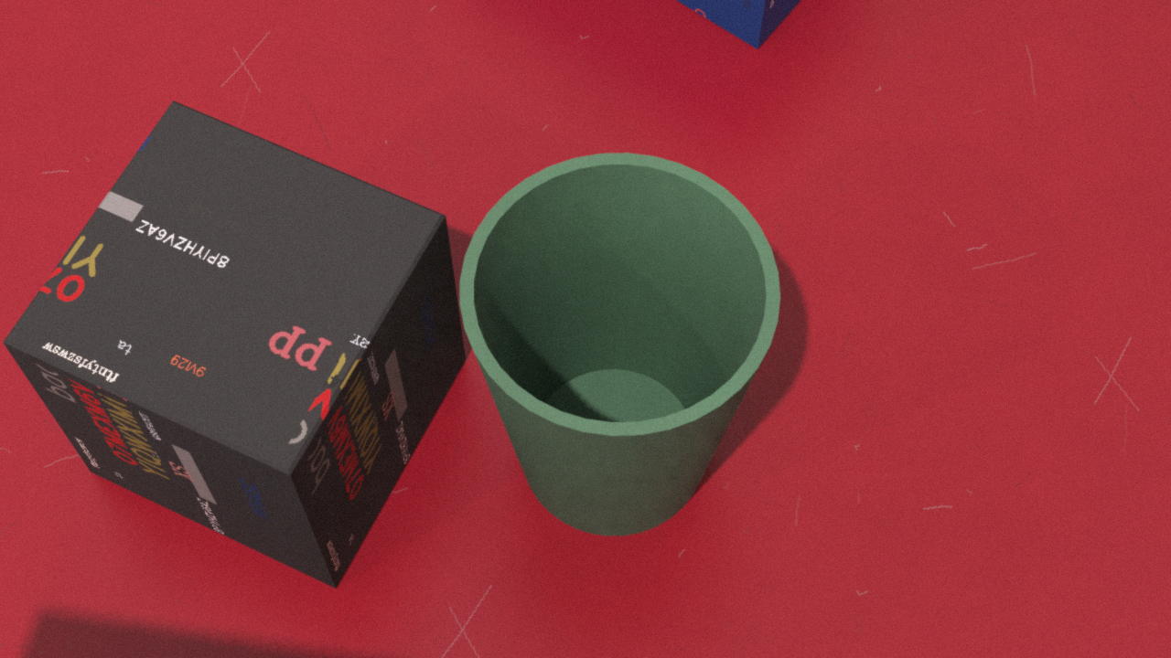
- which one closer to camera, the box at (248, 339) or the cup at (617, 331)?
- the box
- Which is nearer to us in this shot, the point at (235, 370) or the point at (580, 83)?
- the point at (235, 370)
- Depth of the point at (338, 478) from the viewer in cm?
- ~39.1cm
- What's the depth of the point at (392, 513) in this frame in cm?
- ~43.5cm
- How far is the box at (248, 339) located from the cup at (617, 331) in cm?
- ~10.2cm
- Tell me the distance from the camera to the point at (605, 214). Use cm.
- ~39.4cm
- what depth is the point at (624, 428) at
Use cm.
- ~35.0cm
